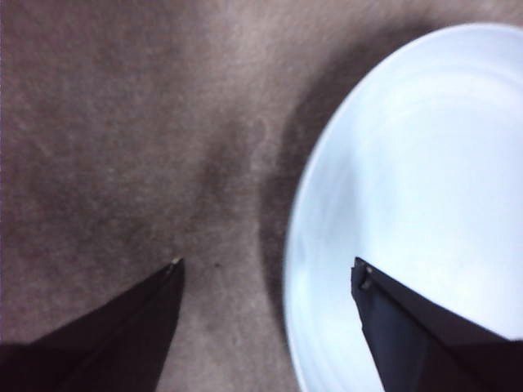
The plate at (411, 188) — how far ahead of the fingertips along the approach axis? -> The plate at (411, 188) is 4.0 centimetres ahead.
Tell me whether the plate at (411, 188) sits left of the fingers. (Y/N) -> N.
